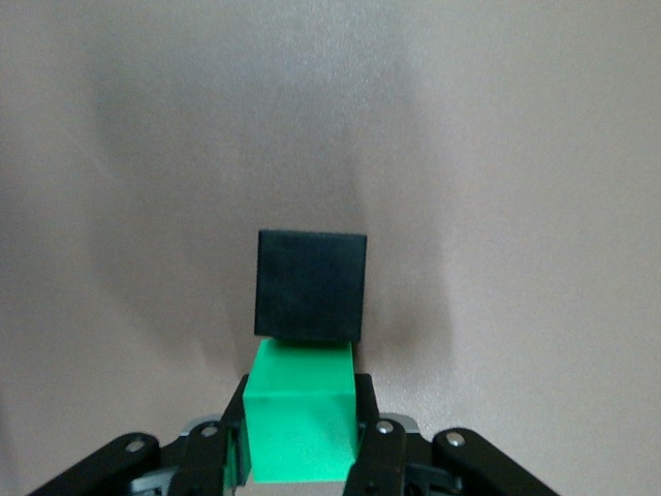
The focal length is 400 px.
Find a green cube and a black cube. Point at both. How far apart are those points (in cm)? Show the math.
Green cube: at (300, 395), depth ≈ 12.1 cm
Black cube: at (311, 273), depth ≈ 12.6 cm
Offset in the image plane ≈ 3.7 cm
Depth offset = 12.6 - 12.1 = 0.5 cm
Straight-line distance = √(offset in the image plane² + depth offset²) = √(3.7² + 0.5²) = 3.7 cm
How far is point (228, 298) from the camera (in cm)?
16.2
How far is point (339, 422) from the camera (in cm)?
12.2
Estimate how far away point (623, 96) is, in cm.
15.3
